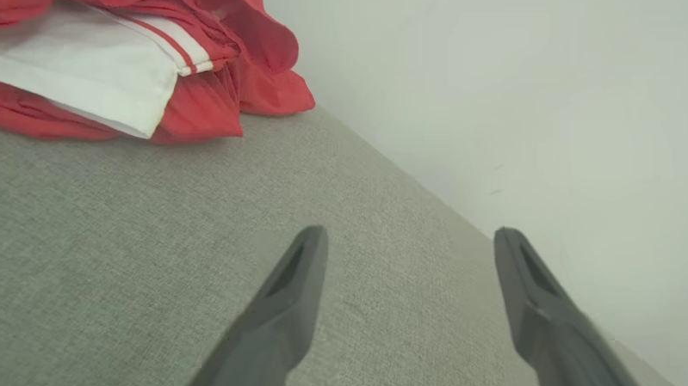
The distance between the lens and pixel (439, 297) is thirty-two centimetres.
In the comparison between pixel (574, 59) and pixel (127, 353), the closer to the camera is pixel (127, 353).
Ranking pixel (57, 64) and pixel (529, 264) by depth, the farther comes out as pixel (57, 64).
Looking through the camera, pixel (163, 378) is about eighteen centimetres away.
